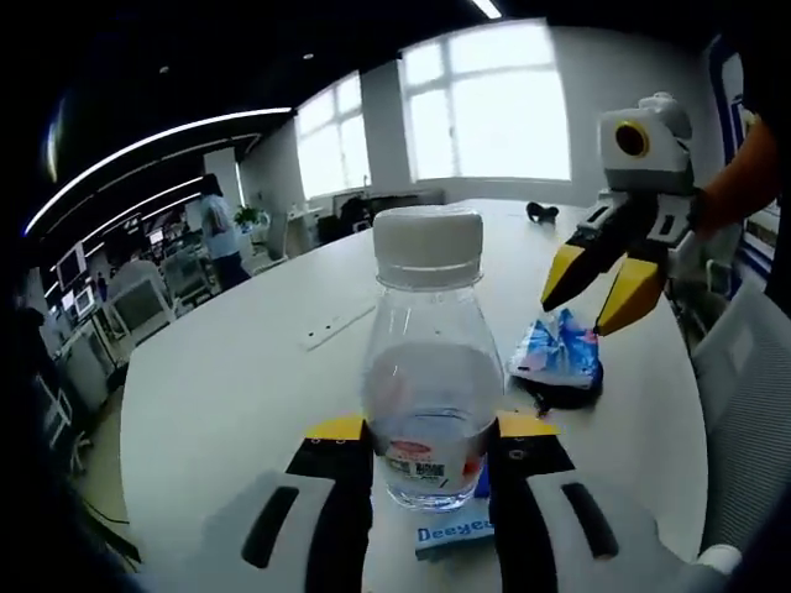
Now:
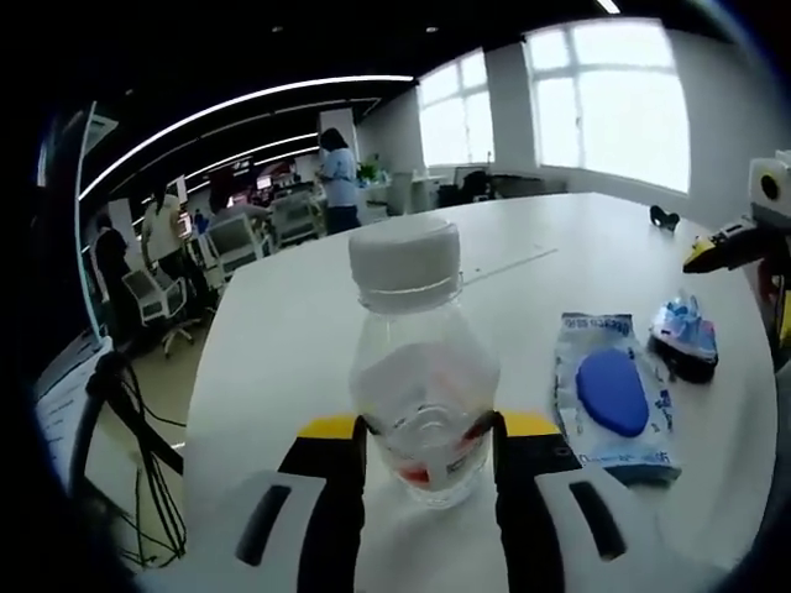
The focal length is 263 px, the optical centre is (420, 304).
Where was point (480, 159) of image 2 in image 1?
[356, 185]
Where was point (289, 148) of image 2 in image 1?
[178, 196]
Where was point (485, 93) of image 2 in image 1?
[359, 116]
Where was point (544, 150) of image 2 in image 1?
[419, 164]
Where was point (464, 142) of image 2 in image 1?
[340, 170]
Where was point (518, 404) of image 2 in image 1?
hidden
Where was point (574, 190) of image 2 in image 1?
[451, 201]
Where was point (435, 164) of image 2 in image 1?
[315, 196]
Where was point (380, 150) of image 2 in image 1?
[262, 188]
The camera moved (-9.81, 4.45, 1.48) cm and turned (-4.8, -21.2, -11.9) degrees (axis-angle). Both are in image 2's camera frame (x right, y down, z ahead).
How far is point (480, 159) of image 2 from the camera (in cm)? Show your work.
In image 1: (356, 185)
Lens distortion: too large to triangulate
Estimated depth ≈ 317.1 cm
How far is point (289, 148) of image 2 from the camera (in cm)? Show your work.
In image 1: (178, 196)
Lens distortion: too large to triangulate
Estimated depth ≈ 474.2 cm
